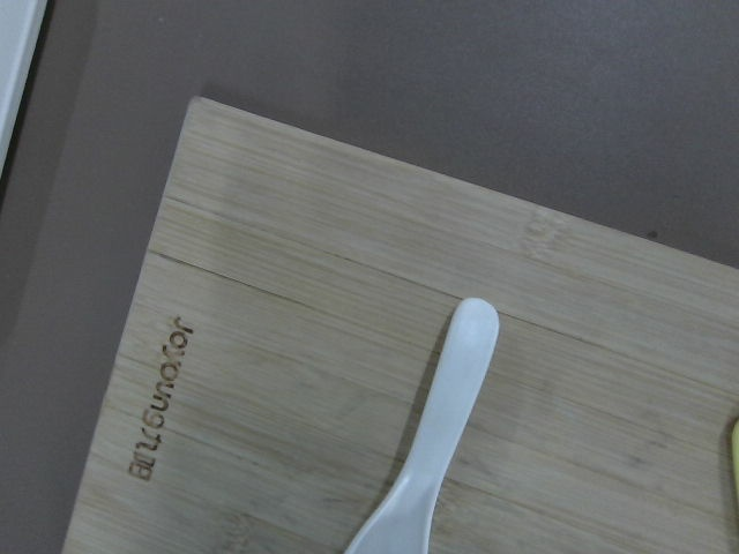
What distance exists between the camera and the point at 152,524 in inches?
8.86

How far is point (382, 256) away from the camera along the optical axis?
0.21m

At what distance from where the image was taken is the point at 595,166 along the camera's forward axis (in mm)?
205

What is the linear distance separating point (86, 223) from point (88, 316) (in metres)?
0.04

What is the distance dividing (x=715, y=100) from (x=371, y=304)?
14.9cm

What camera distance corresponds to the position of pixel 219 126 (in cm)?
21.1

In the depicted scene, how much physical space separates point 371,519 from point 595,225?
0.14 meters

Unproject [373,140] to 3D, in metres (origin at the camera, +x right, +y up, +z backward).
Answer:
(0.001, 0.054, -0.214)

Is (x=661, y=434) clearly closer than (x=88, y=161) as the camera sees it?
Yes

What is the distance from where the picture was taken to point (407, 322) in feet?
0.68

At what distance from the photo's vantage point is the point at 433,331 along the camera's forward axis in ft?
0.67

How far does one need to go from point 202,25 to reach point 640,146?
179 millimetres

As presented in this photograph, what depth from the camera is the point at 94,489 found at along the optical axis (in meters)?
0.23

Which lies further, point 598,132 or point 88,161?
point 88,161

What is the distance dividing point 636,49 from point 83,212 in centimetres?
23.2

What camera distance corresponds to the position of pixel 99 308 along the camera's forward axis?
0.23 m

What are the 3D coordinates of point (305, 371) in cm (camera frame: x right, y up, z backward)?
(-2.6, -3.8, -21.3)

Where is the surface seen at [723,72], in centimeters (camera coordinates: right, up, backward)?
(13.1, 7.6, -19.7)

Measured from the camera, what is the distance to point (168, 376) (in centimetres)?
21.9

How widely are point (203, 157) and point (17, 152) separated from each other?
0.09 metres
